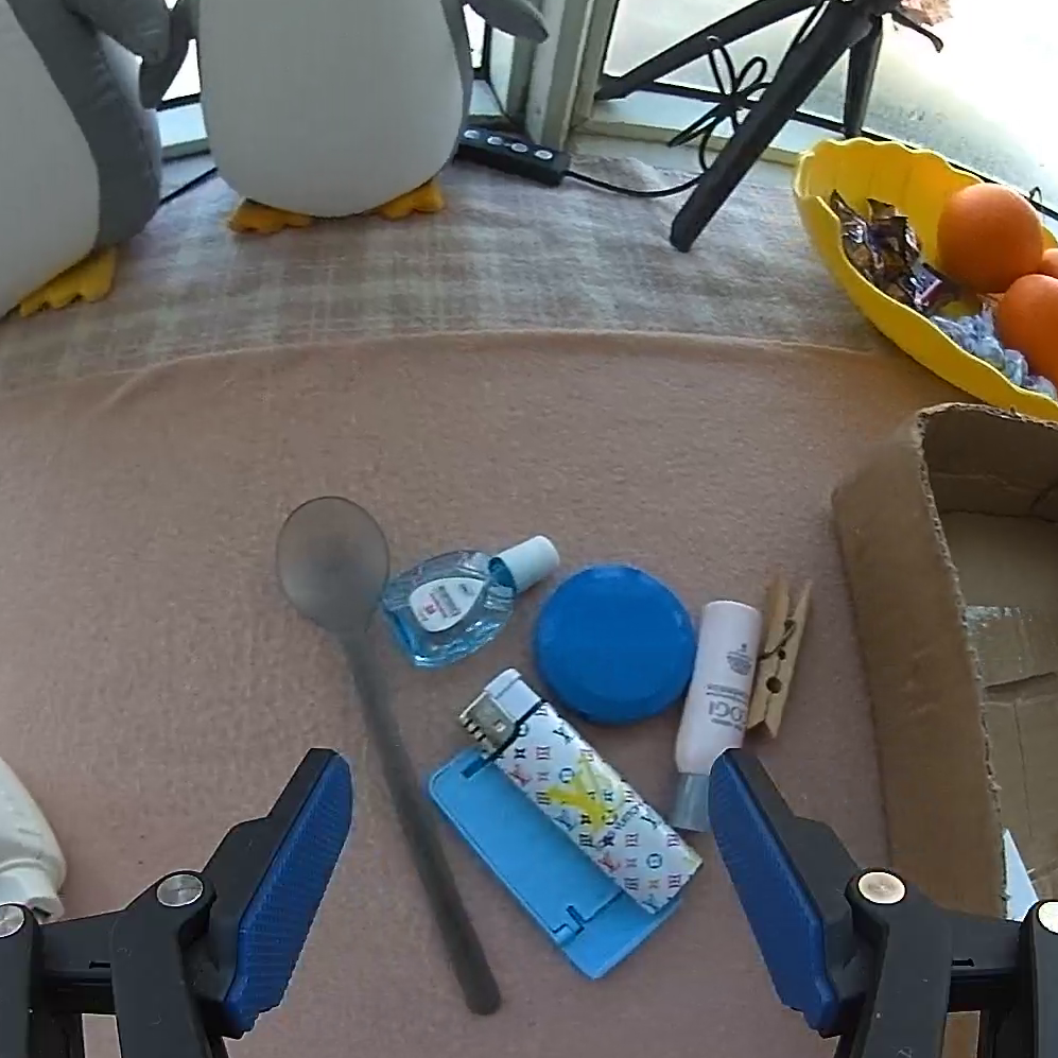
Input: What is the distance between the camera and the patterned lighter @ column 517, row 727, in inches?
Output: It's roughly 7.0in from the lens.
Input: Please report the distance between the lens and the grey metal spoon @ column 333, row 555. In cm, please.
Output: Approximately 19.6cm.
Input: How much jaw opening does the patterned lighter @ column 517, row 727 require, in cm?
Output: My estimate is 2.2cm.
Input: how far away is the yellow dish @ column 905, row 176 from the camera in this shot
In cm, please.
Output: The camera is 30.0cm from the yellow dish @ column 905, row 176.
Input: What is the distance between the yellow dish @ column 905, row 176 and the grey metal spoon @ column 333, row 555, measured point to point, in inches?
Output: It's about 15.8in.
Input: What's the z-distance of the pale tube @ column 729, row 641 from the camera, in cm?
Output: Close to 18.9cm.
